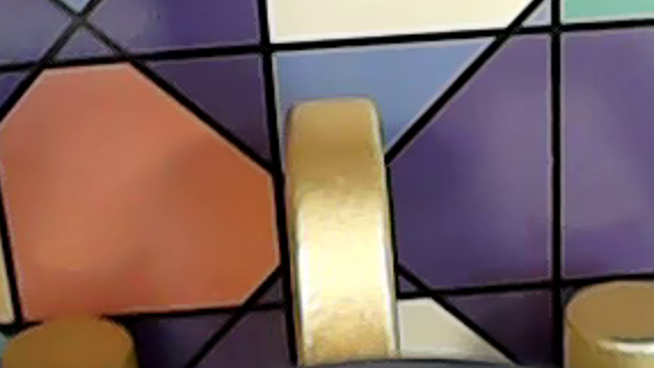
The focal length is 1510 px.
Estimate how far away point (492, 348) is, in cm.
34.1
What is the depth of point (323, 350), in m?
0.262
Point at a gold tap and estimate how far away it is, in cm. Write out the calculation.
Position in the image: (339, 232)
Opposite edges: (287, 234), (389, 227)
Apparent span = √((389 − 287)² + (234 − 227)²) = 102 px
Physical span ≈ 1.8 cm
Distance from the camera = focal length × physical span / apparent span = 1510 × 1.8 / 102 = 26.6 cm
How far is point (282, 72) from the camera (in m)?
0.307
